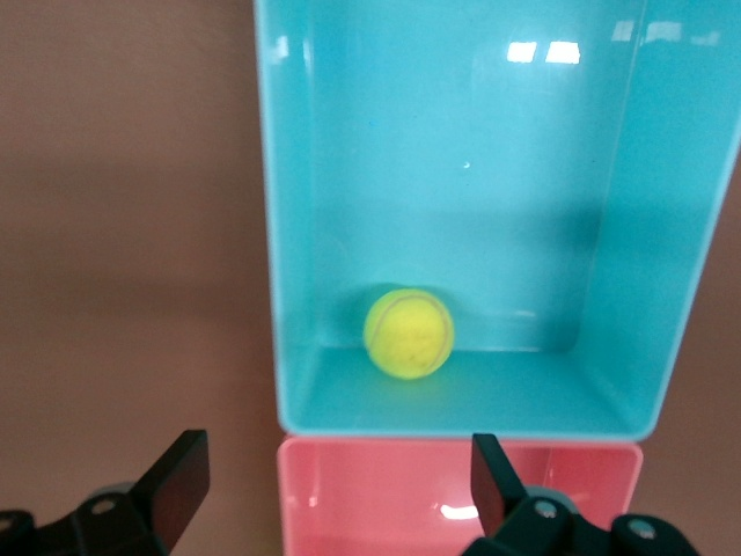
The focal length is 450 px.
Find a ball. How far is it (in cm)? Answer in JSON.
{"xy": [408, 334], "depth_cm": 30.9}
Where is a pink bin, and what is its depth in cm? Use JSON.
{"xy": [347, 487], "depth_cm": 41.9}
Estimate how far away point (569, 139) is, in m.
0.314
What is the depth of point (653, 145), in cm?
28.2
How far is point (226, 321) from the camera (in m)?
0.360
